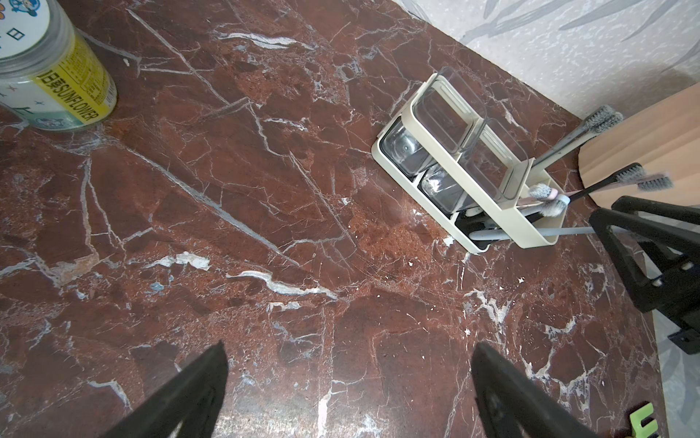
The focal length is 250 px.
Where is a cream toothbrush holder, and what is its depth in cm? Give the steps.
Location: (499, 206)
Opposite edges: (404, 104), (539, 246)
Span in the image = sqrt((539 - 404)**2 + (246 - 104)**2) = 196 px
True span ~ 22.6 cm
Depth = focal length * true span / span in the image = 250 * 22.6 / 196 = 28.8 cm
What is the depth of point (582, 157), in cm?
52.7
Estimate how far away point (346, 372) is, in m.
0.286
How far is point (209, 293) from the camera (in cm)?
25.2
